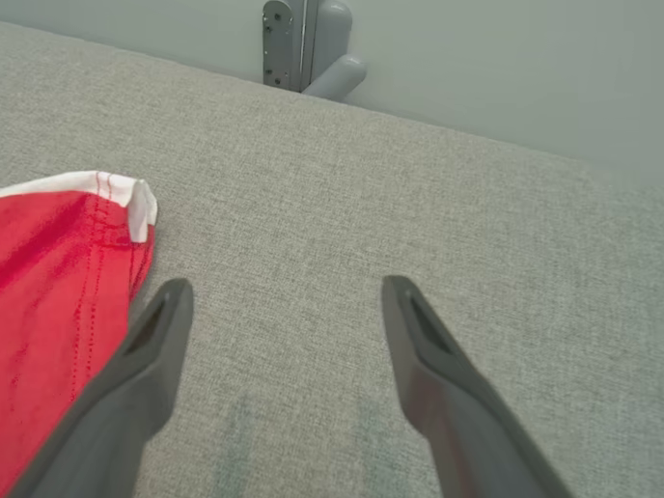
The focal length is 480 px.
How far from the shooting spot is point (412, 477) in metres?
0.191

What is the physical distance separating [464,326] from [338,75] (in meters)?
0.443

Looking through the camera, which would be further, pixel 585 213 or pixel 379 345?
pixel 585 213

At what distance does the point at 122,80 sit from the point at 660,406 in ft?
1.096

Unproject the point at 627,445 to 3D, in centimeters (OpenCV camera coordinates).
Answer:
(12.8, 8.5, 22.0)

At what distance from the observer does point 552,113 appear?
569 mm

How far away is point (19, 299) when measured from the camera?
179mm

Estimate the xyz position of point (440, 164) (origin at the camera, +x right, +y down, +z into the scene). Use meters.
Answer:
(0.063, -0.049, 0.290)

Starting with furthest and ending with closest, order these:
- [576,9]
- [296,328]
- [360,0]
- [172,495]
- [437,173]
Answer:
[360,0], [576,9], [437,173], [296,328], [172,495]

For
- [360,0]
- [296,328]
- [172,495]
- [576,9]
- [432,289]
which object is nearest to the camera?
[172,495]

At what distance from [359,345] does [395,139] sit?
137mm

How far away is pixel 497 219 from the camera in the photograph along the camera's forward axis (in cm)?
27.4

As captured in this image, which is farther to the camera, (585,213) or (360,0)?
(360,0)

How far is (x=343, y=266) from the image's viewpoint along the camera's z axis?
23.4 cm

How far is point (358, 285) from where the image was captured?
23.0 centimetres

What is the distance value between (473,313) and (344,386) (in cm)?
7.5

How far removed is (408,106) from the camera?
24.35 inches

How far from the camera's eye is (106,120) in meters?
0.256

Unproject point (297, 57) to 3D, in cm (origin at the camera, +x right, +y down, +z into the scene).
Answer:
(-4.2, -23.3, 57.7)

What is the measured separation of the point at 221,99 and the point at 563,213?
0.689 ft

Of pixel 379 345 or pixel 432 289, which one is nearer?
pixel 379 345

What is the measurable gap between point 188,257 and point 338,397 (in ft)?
0.304

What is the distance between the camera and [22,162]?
22.7cm
